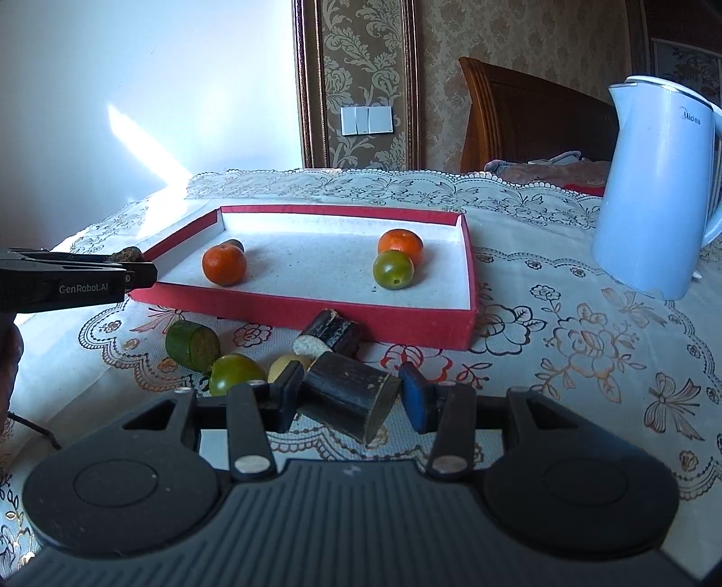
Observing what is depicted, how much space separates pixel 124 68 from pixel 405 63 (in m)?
0.88

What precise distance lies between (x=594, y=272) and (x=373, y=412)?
1.057 feet

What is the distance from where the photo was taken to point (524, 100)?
1115 millimetres

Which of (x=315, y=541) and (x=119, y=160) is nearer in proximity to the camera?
(x=315, y=541)

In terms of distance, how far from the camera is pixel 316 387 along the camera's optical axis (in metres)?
0.12

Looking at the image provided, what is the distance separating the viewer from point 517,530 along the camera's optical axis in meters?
0.04

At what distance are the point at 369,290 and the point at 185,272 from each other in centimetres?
20.6

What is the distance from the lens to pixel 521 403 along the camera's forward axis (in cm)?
7.6

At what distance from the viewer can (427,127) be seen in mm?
1109

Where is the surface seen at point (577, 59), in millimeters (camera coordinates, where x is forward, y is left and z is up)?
(1242, -1281, 1275)

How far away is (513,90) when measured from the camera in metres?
1.08

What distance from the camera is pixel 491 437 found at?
0.15m

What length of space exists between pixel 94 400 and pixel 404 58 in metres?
1.16

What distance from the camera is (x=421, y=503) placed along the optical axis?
46 millimetres

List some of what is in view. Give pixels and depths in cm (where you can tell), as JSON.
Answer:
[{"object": "yellow fruit", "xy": [279, 368]}, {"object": "white electric kettle", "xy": [654, 194]}, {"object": "green tomato", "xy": [234, 372], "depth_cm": 17.9}, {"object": "cucumber chunk", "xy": [194, 346], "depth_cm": 20.5}, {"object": "lace tablecloth", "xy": [564, 343]}]

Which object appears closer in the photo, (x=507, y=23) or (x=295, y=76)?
(x=295, y=76)

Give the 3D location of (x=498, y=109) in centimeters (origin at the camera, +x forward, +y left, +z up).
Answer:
(105.9, -55.8, 66.5)

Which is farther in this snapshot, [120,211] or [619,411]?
[120,211]
